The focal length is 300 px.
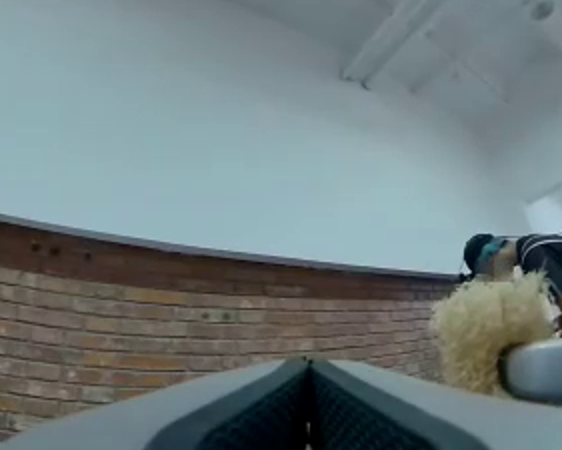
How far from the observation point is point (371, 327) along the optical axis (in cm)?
149.9

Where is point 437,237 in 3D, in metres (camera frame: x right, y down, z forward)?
(1.013, 0.085, 1.816)

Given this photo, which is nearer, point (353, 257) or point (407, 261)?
point (353, 257)

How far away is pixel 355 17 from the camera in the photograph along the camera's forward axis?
6.282 feet

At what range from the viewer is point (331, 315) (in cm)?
142.1

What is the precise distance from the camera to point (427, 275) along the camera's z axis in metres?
1.675

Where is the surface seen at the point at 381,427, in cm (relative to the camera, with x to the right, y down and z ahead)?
(2.5, 5.3, 6.8)

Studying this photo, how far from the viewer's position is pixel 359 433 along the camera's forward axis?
7.7 centimetres

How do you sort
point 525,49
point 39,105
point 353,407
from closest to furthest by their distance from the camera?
point 353,407, point 39,105, point 525,49

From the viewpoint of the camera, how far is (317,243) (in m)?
1.356

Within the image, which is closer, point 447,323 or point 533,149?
point 447,323

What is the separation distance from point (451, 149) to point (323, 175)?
1630 millimetres

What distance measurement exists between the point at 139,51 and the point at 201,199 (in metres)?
0.845

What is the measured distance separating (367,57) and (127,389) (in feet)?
7.663

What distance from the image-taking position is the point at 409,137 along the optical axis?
211.4cm

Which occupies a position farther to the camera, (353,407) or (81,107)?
(81,107)

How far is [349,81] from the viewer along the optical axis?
2.024 metres

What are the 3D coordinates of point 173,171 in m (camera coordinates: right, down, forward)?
(-0.433, -0.213, 1.167)

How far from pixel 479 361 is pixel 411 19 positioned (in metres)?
2.218

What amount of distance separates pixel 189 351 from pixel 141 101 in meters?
1.052

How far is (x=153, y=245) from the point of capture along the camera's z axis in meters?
1.059

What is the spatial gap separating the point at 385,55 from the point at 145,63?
159.8 cm

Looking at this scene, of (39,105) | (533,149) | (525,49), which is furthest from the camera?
(533,149)
